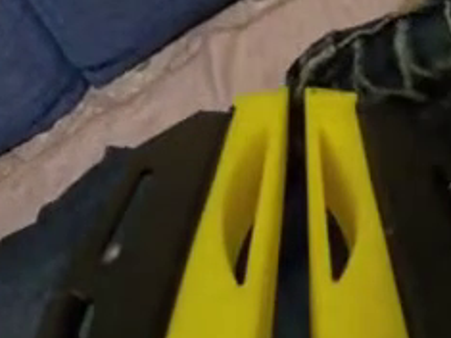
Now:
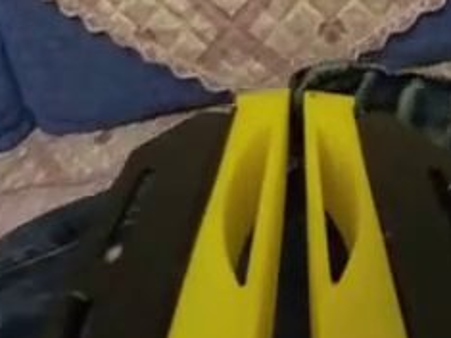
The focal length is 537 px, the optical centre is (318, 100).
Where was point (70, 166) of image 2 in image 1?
[121, 94]
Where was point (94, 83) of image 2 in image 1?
[123, 12]
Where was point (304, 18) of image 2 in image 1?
out of view
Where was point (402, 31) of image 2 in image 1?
out of view
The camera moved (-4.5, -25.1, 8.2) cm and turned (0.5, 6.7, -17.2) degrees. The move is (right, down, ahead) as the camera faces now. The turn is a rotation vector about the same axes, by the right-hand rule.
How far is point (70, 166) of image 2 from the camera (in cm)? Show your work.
Match in image 1: (121, 94)
Lens distortion: too large to triangulate
Depth by eye ≈ 88.5 cm
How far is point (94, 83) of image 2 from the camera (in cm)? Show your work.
Match in image 1: (123, 12)
Lens distortion: too large to triangulate
Depth by eye ≈ 85.6 cm
